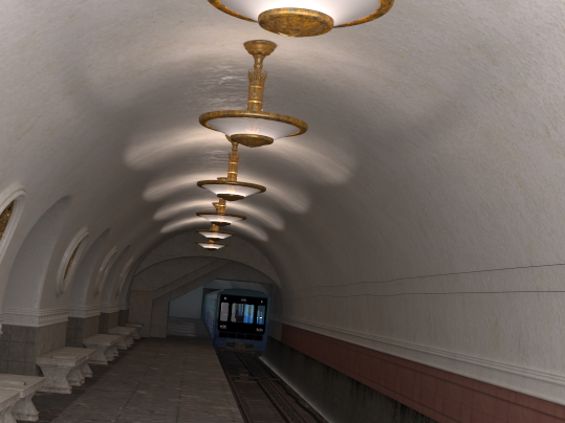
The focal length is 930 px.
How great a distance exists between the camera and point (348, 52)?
8.50 metres

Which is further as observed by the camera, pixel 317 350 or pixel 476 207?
pixel 317 350

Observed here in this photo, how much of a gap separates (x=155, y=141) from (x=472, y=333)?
5074mm

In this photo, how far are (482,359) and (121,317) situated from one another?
22.5 m

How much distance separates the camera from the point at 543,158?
7.60m

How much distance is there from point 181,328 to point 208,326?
4531 mm

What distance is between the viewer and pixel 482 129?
825 cm

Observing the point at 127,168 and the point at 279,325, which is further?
the point at 279,325

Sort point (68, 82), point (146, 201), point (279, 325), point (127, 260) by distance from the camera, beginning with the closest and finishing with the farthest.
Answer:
point (68, 82) → point (146, 201) → point (127, 260) → point (279, 325)

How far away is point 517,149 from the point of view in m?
7.92

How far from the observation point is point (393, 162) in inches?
440

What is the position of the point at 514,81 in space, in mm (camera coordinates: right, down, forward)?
(1691, -949, 7083)

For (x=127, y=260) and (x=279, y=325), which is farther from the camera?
(x=279, y=325)

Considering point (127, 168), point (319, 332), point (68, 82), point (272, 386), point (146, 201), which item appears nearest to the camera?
point (68, 82)

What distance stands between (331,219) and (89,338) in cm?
658

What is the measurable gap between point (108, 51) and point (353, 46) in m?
2.12

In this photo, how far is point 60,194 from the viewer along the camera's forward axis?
38.6 ft

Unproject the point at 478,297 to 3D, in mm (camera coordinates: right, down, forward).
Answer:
(2188, 976, 10591)

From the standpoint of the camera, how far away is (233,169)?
1344cm

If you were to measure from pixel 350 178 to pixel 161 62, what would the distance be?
506cm

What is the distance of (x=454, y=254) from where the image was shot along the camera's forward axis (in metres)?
11.1

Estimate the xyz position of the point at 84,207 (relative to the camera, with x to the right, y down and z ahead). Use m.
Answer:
(-3.03, -0.06, 14.07)

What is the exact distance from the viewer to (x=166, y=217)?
24247mm
